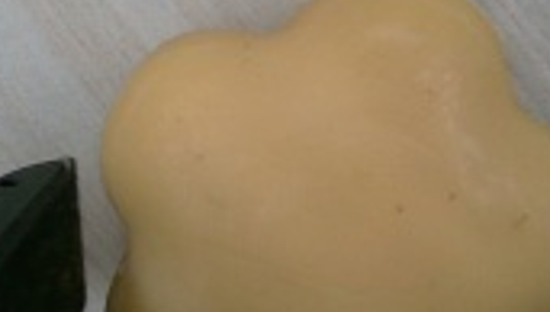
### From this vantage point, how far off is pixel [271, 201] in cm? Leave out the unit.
7

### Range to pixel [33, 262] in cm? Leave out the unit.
8

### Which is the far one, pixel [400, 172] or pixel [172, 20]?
pixel [172, 20]

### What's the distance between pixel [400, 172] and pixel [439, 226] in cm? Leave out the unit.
1

